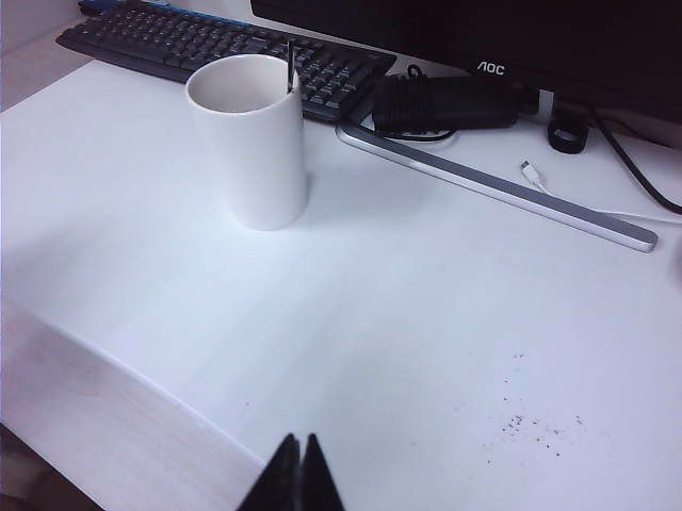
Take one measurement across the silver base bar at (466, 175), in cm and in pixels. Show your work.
True size ≈ 31.1 cm
Edge pixels: (336, 128), (655, 244)
Size in pixels = sqrt((655 - 336)^2 + (244 - 128)^2) = 339 px
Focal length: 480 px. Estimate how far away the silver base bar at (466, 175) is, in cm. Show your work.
Distance from the camera = focal length * true size / size in pixels = 480 * 31.1 / 339 = 44.0 cm
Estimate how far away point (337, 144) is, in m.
0.505
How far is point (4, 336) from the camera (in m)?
0.370
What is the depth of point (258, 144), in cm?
35.8
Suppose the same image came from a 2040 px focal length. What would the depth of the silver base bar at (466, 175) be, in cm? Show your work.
Distance from the camera = focal length * true size / size in pixels = 2040 * 31.1 / 339 = 187.2 cm
